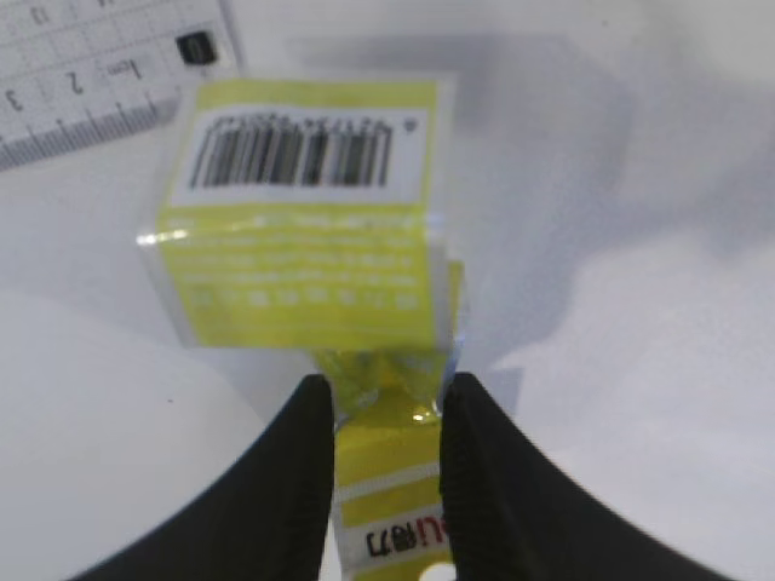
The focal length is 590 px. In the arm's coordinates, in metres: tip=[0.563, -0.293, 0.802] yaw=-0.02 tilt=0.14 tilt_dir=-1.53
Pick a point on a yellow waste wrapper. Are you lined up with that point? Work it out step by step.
Yellow waste wrapper: pixel (304, 231)
Going straight down, the gripper lands at: (384, 393)
Error right in the image ~ -0.011 m
Error up in the image ~ 0.050 m
Image right, in the arm's axes = (cos(yaw), sin(yaw)) = (cos(-0.02), sin(-0.02)) = (1.000, -0.020)
Image up, in the arm's axes = (-sin(yaw), cos(yaw)) = (0.020, 1.000)
Move = error right * image right + error up * image up = -0.011 * (1.000, -0.020) + 0.050 * (0.020, 1.000) = (-0.010, 0.050) m
New position = tip + move = (0.563, -0.293) + (-0.010, 0.050) = (0.553, -0.243) m
Distance to move = sqrt((-0.010)**2 + 0.050**2) = 0.051 m
Lined up (within 0.02 m)? 0.051 >= 0.02, so no
